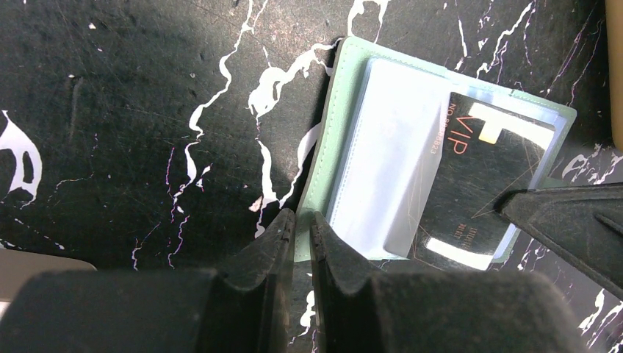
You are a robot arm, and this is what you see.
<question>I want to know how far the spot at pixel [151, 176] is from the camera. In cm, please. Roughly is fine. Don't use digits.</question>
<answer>Twelve centimetres.</answer>
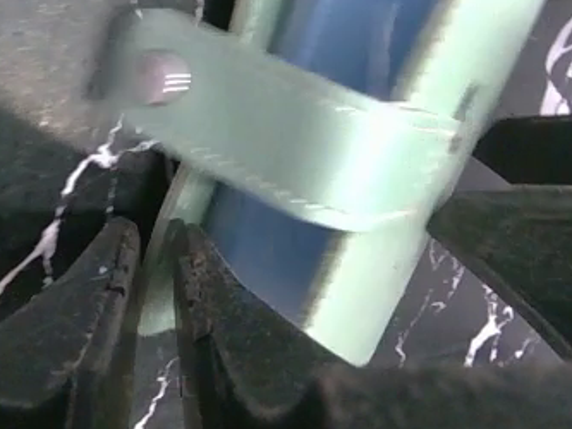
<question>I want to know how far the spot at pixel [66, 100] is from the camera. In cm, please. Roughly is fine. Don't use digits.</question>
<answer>Thirteen centimetres.</answer>
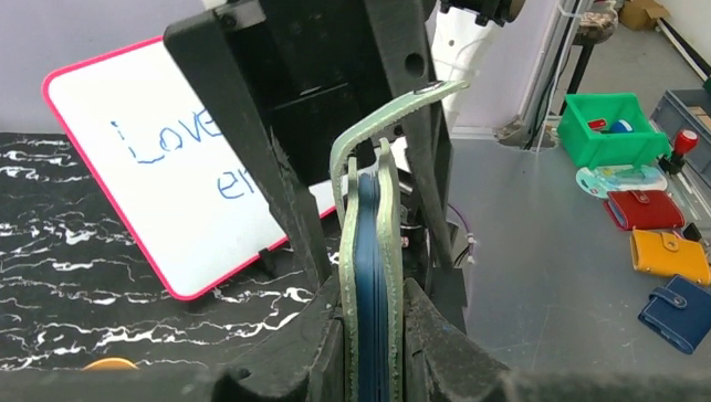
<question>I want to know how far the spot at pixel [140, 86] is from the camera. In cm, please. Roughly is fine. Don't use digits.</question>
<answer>Fifty-eight centimetres.</answer>
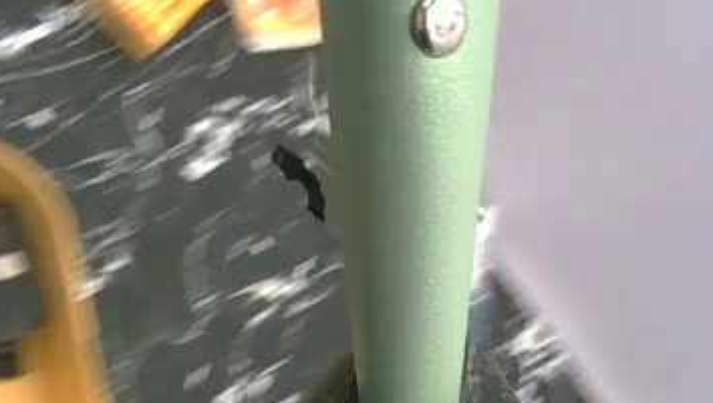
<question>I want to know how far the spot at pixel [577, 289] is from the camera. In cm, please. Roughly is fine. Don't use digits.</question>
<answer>Seventy-one centimetres.</answer>
